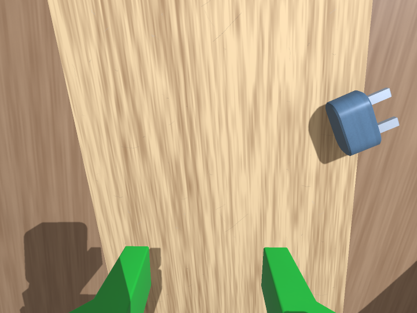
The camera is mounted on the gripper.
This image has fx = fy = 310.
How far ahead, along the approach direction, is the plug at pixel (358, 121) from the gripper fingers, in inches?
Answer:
That'd be 4.4 in.
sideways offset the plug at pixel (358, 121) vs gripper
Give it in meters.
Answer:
Should be 0.099 m right.
